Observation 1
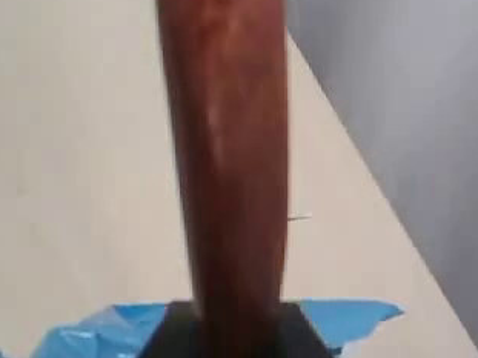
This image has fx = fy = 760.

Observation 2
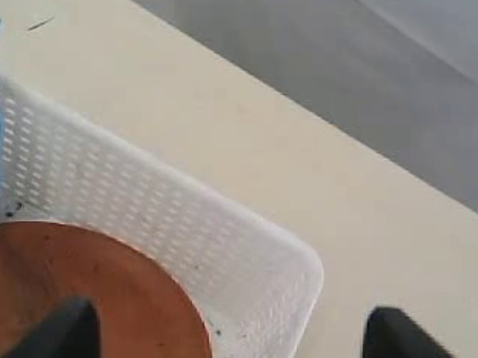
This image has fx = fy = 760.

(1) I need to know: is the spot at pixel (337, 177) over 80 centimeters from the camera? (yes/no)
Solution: No
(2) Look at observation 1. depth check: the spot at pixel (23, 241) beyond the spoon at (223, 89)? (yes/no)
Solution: Yes
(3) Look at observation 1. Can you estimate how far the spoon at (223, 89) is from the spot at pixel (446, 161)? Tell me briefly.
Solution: That's roughly 67.9 centimeters.
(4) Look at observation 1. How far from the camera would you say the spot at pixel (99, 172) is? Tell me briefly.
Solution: The camera is 37.1 centimeters from the spot at pixel (99, 172).
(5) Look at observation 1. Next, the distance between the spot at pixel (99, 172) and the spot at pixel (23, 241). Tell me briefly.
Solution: approx 5.3 centimeters
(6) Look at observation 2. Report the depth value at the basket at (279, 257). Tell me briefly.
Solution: I'd say 38.9 centimeters.
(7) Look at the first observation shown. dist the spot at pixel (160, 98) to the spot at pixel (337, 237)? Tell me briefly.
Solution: 12.1 centimeters or so.
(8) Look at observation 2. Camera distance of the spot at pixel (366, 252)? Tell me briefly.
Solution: 50.7 centimeters.
